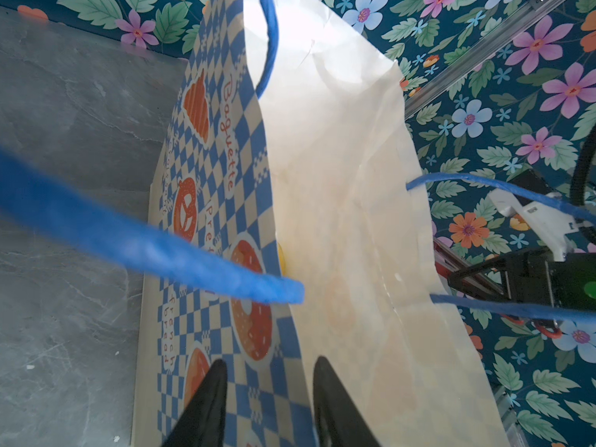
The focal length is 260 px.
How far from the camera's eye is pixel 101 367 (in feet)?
0.812

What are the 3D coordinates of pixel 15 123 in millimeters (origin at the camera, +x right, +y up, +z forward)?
(-330, 109, 269)

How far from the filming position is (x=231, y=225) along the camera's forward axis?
10.9 cm

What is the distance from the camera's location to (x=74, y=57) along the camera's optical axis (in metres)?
0.335

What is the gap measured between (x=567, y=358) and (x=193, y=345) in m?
0.799

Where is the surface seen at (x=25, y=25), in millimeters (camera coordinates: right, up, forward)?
(-367, 251, 312)

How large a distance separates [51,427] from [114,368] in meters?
0.060

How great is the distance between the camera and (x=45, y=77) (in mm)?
303

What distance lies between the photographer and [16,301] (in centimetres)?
22.4

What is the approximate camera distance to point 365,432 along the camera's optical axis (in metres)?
0.063

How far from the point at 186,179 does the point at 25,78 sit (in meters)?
0.314

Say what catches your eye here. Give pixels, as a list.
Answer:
- blue-checked cream paper bag (338,169)

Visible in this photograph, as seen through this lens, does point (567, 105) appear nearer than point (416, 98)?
Yes

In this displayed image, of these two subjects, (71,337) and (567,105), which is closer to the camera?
(71,337)

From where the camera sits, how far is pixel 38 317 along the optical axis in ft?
0.757

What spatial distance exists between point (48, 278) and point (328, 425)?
0.320 metres

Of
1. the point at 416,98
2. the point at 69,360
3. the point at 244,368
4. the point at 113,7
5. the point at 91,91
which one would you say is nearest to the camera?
the point at 244,368

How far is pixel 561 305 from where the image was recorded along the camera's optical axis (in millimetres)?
270
